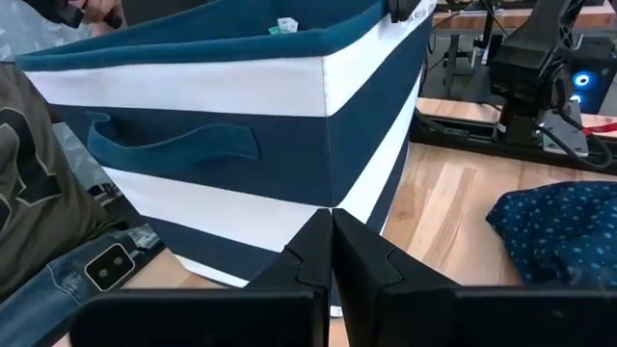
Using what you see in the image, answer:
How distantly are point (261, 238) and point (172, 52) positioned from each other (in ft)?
0.498

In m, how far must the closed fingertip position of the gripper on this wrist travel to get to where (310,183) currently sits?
0.089

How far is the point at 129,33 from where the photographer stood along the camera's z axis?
32.5cm

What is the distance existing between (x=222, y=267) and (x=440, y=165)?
348 mm

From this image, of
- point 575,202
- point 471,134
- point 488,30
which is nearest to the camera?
point 575,202

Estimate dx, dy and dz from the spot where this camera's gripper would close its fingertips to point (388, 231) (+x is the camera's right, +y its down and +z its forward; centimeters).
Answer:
(8.8, 5.4, 27.8)

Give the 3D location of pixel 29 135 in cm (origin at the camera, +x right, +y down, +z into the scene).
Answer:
(-55.1, -7.4, 61.8)

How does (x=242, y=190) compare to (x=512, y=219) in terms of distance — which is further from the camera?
(x=512, y=219)

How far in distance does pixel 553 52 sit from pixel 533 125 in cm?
10.8

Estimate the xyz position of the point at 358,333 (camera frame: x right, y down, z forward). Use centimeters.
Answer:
(1.2, 3.8, 7.5)

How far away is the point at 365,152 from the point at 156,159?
0.145 metres

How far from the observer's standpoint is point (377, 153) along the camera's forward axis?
10.44 inches

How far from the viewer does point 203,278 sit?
0.361 meters

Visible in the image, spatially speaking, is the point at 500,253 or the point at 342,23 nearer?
the point at 342,23

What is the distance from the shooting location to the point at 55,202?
59.7 centimetres

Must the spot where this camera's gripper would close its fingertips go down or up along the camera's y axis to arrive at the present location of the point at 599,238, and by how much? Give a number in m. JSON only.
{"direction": "down", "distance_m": 0.034}

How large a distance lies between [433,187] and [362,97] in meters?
0.292

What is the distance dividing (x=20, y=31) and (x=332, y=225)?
6.305 feet

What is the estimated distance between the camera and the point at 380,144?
264 mm

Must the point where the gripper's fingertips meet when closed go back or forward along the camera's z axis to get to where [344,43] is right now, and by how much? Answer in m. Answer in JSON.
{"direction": "forward", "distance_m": 0.042}

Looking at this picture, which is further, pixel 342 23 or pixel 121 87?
pixel 121 87

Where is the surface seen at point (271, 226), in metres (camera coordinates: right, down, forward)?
(-0.028, 0.041, 0.241)

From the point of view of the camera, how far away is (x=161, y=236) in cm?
32.6

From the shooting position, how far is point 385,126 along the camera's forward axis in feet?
0.874

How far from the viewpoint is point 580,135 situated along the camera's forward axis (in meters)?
0.435

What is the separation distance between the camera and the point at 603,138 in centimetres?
44.6

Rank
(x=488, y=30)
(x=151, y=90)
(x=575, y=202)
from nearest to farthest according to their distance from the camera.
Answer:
(x=151, y=90) < (x=575, y=202) < (x=488, y=30)
